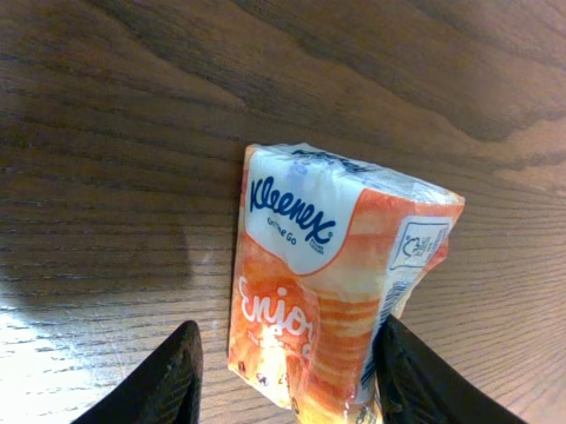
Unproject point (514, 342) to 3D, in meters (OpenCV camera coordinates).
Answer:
(0.156, 0.088, 0.259)

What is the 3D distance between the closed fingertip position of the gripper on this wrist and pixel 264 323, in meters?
0.008

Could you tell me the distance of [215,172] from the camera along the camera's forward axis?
106mm

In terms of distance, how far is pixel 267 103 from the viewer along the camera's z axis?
10.9cm

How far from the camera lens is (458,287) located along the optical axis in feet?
0.642

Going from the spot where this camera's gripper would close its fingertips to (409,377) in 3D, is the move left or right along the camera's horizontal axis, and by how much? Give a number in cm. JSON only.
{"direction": "right", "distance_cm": 2.4}

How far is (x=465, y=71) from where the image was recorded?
6.00 inches

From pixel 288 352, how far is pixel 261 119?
63mm

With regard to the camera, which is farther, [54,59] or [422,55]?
[422,55]

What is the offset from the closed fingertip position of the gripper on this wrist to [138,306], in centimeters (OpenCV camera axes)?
(-3.8, -0.8, 1.0)

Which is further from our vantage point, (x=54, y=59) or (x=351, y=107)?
(x=351, y=107)

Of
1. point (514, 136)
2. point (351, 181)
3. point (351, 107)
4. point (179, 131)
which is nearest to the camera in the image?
point (351, 181)

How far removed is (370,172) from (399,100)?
0.224 feet

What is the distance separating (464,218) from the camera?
18.1cm

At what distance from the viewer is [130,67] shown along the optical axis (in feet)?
0.287

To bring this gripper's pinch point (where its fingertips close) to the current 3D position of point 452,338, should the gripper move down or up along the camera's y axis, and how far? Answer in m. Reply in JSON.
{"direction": "down", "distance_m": 0.034}

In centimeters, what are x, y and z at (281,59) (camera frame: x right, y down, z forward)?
(-0.1, -4.3, 10.8)

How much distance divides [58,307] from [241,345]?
0.049 m

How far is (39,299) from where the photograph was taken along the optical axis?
91 millimetres

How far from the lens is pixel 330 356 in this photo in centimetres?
8.3

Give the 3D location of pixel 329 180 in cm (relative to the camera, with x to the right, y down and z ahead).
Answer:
(0.9, -0.6, 7.7)

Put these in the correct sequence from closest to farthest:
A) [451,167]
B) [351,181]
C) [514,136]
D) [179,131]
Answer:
[351,181] < [179,131] < [451,167] < [514,136]

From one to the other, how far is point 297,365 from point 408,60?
10.7 cm

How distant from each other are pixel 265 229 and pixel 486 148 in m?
0.131

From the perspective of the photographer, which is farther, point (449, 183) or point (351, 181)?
point (449, 183)

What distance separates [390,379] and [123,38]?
0.303 feet

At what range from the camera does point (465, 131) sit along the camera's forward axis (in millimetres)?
163
